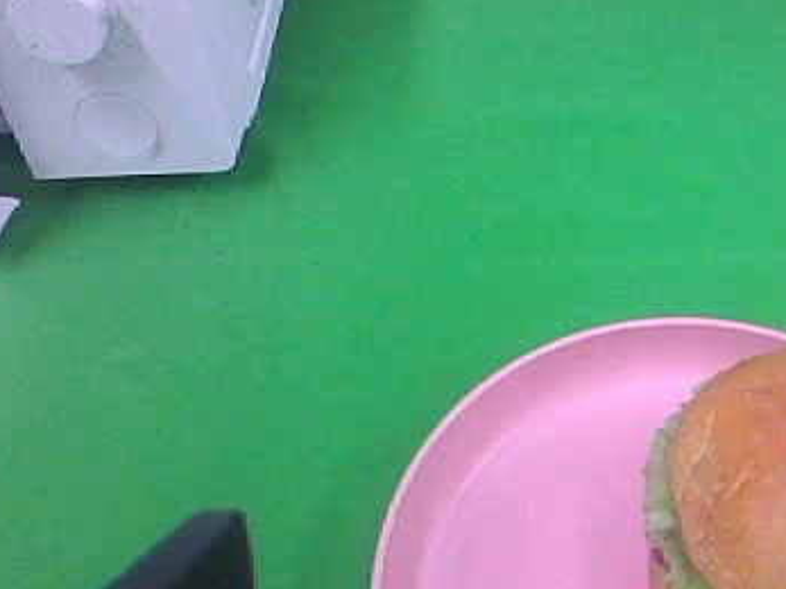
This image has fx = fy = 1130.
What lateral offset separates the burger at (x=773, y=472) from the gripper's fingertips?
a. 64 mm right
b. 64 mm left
a.
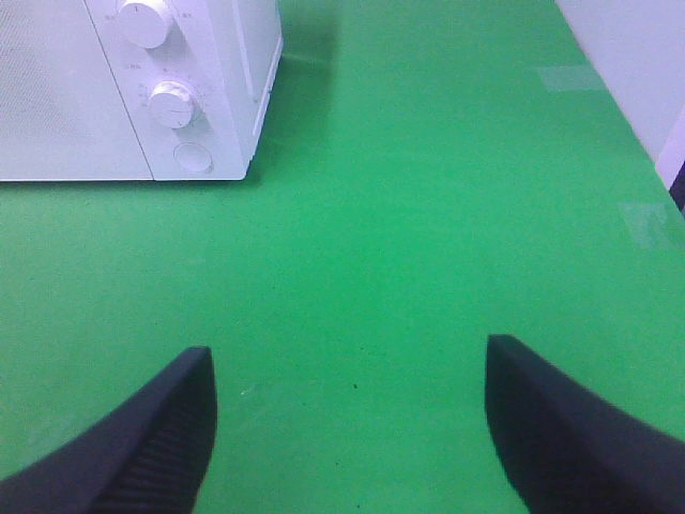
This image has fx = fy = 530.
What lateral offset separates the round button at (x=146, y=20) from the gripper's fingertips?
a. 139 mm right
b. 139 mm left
b.
